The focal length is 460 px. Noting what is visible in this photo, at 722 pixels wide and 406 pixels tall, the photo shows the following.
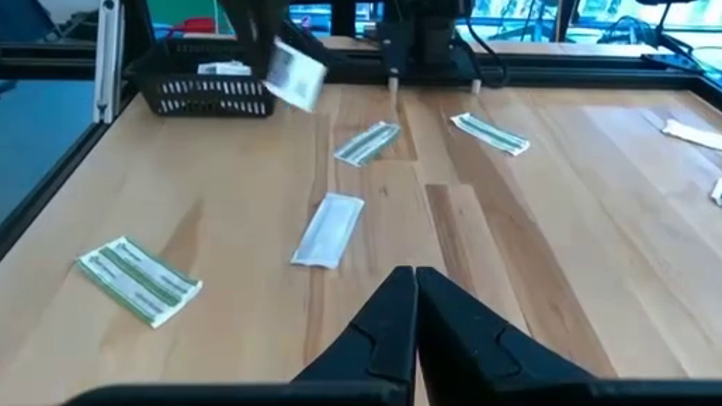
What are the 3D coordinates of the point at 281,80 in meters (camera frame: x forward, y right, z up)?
(0.361, -0.062, 0.096)

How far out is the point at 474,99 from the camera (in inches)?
22.09

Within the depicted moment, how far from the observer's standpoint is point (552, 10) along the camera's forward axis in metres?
2.76

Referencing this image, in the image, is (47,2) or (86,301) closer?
(86,301)

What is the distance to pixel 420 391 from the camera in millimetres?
254

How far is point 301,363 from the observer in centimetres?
26.9

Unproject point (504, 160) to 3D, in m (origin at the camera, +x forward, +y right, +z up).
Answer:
(0.451, 0.144, 0.042)

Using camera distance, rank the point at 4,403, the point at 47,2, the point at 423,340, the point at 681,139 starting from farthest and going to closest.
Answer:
the point at 47,2, the point at 681,139, the point at 4,403, the point at 423,340

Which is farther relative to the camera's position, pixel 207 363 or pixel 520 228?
pixel 520 228

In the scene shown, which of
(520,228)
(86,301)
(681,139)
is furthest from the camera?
(681,139)

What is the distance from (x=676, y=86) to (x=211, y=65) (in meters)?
0.61

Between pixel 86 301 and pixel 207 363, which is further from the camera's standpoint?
pixel 86 301

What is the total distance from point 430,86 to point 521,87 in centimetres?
12.4

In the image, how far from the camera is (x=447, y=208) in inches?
15.32

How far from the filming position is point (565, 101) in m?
0.57

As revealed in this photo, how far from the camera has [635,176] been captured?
43.6 centimetres

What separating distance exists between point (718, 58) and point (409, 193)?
3.86 metres

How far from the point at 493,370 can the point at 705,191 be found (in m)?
0.47

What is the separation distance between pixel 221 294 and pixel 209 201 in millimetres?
106

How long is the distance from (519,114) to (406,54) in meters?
0.17

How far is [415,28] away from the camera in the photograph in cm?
57.6

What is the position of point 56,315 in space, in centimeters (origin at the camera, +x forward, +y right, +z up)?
(29.3, -19.2, -7.1)

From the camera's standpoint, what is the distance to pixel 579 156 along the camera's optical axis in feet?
1.52
